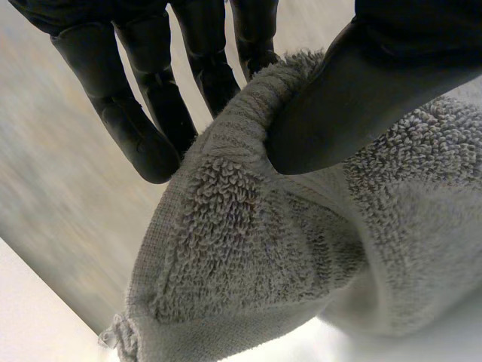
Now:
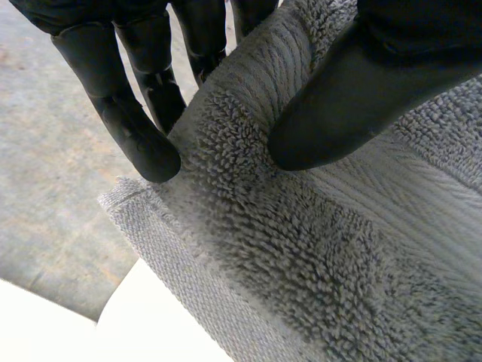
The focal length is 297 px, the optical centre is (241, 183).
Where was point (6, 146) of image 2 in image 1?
[80, 160]
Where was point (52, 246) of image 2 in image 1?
[86, 255]
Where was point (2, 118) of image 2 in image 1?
[86, 136]
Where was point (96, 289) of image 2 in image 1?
[109, 305]
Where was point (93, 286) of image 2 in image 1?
[108, 301]
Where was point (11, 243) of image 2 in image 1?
[54, 244]
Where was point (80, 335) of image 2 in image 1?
[85, 348]
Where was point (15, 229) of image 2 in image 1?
[62, 232]
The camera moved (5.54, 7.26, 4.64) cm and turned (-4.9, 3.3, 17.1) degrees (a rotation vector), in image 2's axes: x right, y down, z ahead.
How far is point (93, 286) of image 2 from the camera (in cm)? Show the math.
Match in image 1: (108, 301)
Lens distortion: small
With the camera's turn undone = (108, 301) rotated by (4.9, -3.3, -17.1) degrees = (129, 311)
Parallax in x = 129 - 93 = 36 px
Pixels from centre = 129 - 241 = -112 px
Depth = (focal length · move right - pixels from centre · move ahead) / parallax = (297 · 5.54 - (-112) · 4.64) / 36 = (1645.38 - (-519.68)) / 36 = 2165.06 / 36 = 60.1 cm
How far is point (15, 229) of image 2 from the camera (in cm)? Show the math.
Match in image 1: (62, 232)
Lens distortion: small
With the camera's turn undone = (62, 232) rotated by (4.9, -3.3, -17.1) degrees = (61, 261)
Parallax in x = 61 - 15 = 46 px
Pixels from centre = 61 - 241 = -180 px
Depth = (focal length · move right - pixels from centre · move ahead) / parallax = (297 · 5.54 - (-180) · 4.64) / 46 = (1645.38 - (-835.2)) / 46 = 2480.58 / 46 = 53.9 cm
